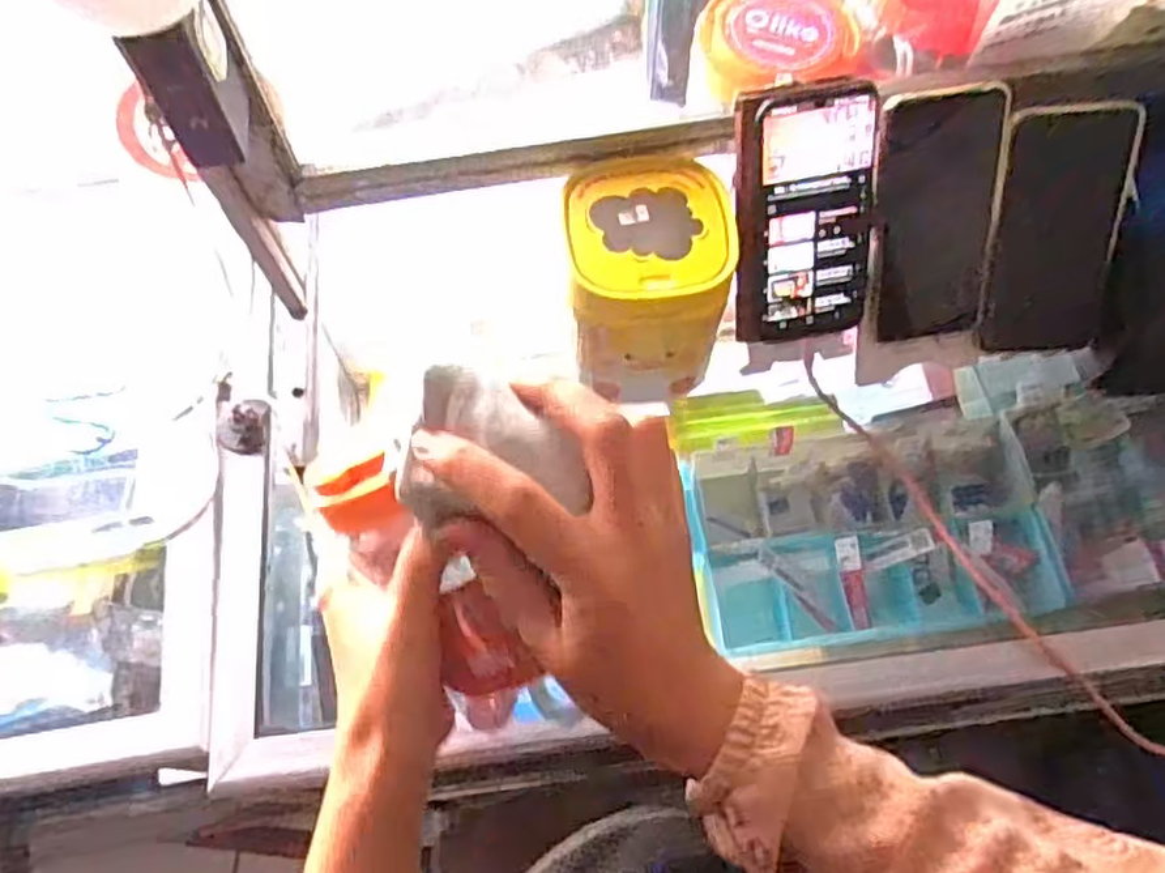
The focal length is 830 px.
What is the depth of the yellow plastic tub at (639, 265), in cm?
55.2
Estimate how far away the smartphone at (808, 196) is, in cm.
52.6
